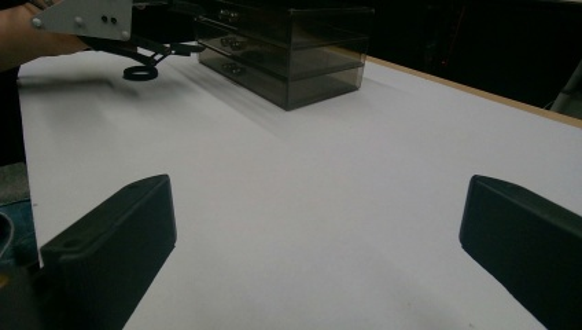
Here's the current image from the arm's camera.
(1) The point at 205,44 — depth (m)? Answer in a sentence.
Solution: The distance between the lens and the point at 205,44 is 0.446 metres.
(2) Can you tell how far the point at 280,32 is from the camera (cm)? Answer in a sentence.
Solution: Along the camera's viewing axis, the point at 280,32 is 31.3 centimetres out.
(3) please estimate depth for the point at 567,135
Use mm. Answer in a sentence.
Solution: The z-distance from the camera to the point at 567,135 is 333 millimetres.
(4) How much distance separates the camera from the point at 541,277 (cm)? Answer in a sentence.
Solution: The point at 541,277 lies at roughly 6.9 centimetres from the camera.
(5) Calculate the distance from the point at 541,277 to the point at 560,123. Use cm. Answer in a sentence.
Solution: The estimated distance from the point at 560,123 to the point at 541,277 is 40.8 centimetres.
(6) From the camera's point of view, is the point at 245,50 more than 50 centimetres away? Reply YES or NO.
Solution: NO
